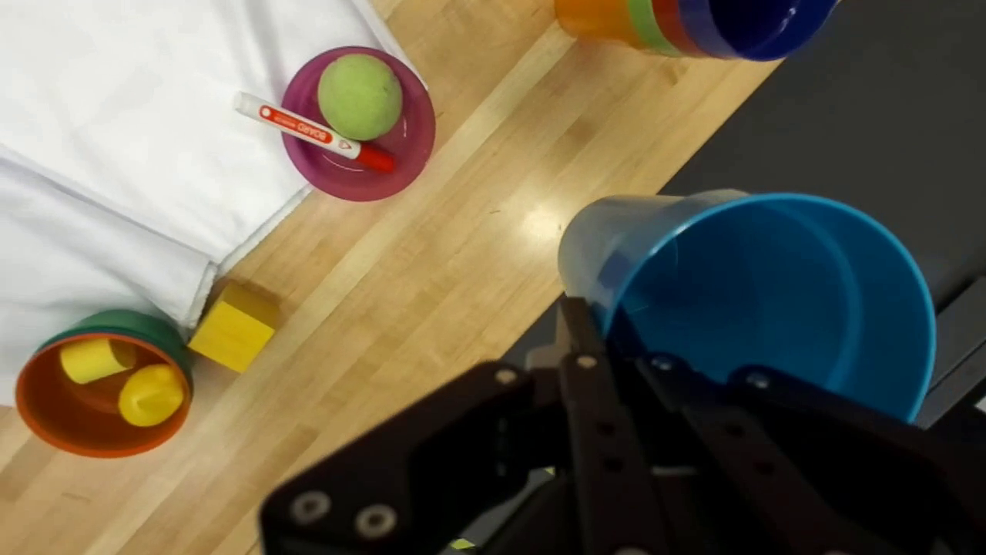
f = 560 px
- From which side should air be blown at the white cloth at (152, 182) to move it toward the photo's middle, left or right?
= left
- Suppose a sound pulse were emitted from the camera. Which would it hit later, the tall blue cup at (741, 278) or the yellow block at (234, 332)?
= the yellow block
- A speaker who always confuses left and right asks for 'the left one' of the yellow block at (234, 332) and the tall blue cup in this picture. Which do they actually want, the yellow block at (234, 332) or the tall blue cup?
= the tall blue cup
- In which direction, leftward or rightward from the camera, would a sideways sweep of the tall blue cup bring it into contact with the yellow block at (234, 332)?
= leftward
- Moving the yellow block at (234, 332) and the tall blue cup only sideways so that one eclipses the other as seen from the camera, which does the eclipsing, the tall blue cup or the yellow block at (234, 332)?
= the tall blue cup
